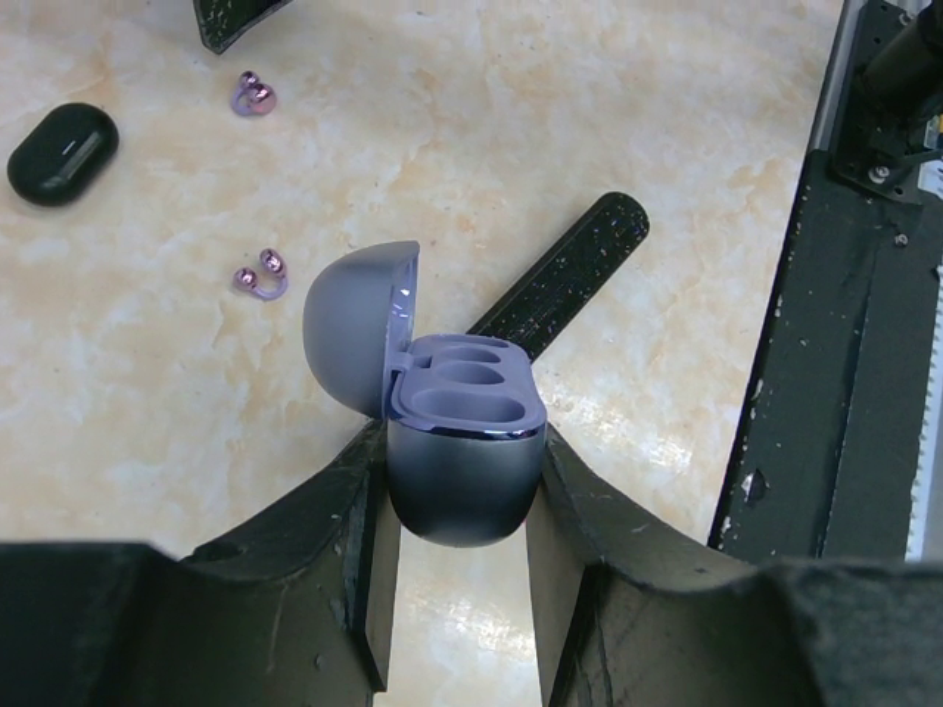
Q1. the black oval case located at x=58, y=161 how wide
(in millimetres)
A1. Looks like 41 millimetres.

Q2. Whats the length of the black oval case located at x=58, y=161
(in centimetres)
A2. 6.6 centimetres, roughly.

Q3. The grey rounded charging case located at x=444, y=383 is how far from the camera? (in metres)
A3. About 0.110 metres from the camera.

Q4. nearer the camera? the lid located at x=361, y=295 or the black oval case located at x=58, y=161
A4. The lid is closest.

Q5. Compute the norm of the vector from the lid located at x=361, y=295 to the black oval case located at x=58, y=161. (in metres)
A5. It comes to 0.330 metres.

